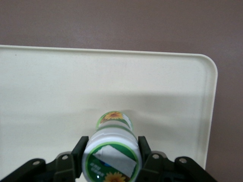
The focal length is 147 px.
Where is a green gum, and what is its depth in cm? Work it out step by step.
Pixel: (111, 155)
Opposite edges: (86, 146), (138, 146)
Size in the image = 138 - 86 = 52 px
Actual size: about 4.5 cm
Distance from the camera = focal length * actual size / size in the image = 147 * 4.5 / 52 = 12.7 cm
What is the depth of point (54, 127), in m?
0.253
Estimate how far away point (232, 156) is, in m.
0.268
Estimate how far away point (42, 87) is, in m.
0.243
